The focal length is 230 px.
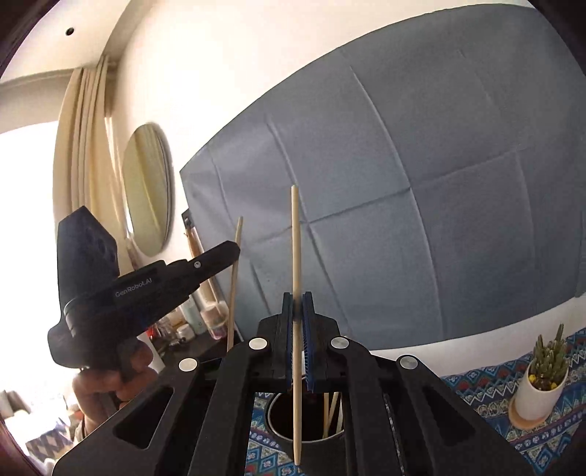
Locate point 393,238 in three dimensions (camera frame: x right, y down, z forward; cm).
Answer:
(17.2, -0.9, 35.6)

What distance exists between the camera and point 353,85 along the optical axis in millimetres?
319

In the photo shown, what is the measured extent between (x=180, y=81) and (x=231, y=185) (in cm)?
47.5

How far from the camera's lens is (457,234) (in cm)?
29.3

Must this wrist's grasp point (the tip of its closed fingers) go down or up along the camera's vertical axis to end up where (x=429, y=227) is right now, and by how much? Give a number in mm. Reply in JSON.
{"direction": "up", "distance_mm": 63}

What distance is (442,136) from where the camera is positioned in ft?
0.88

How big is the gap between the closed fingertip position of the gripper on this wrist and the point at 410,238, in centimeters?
29.2

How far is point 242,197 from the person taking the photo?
0.52 metres

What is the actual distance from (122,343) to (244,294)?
49.6cm

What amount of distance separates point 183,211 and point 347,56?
0.64 metres

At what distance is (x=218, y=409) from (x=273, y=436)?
0.16 meters

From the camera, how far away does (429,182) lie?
0.30 meters

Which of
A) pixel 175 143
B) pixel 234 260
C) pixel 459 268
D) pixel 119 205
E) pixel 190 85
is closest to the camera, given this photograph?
pixel 234 260

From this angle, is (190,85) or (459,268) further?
(190,85)

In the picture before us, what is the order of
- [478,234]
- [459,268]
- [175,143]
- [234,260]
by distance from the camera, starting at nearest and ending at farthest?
[234,260] → [478,234] → [459,268] → [175,143]

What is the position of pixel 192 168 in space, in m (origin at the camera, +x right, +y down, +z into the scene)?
(-0.298, -0.225, 0.599)

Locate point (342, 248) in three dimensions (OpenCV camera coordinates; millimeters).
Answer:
(93, 9, 414)

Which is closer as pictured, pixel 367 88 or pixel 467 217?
pixel 467 217

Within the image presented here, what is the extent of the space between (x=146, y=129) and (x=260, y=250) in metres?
0.73

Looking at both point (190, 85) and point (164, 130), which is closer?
point (190, 85)

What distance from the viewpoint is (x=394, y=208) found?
0.34 meters

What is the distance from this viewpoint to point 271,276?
52.9 centimetres

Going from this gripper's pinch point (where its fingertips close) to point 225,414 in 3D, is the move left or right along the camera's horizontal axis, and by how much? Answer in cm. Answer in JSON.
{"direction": "left", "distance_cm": 1.9}

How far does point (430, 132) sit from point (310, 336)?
0.36m

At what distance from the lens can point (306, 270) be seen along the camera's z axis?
47.0 centimetres

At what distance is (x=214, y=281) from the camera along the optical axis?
66.2 centimetres

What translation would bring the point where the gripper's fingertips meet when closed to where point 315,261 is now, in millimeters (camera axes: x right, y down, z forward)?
(46, -1, 322)
